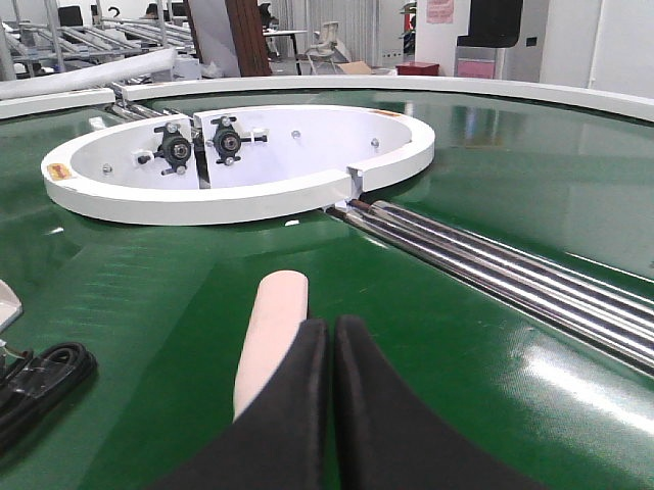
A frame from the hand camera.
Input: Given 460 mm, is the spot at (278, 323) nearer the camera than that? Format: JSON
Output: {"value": true}
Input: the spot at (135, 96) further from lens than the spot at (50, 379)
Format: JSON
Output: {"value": true}
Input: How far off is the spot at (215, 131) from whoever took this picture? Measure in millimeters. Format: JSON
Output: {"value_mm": 1106}
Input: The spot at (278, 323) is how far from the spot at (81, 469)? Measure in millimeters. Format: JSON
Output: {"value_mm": 145}
